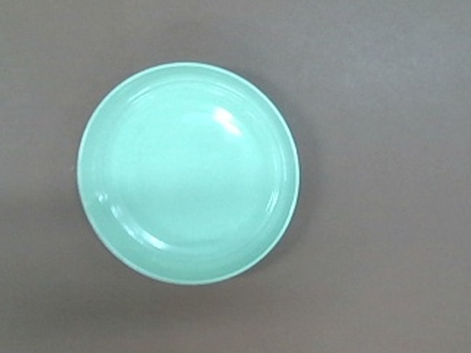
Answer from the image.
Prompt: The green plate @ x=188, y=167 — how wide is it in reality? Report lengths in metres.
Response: 0.199 m

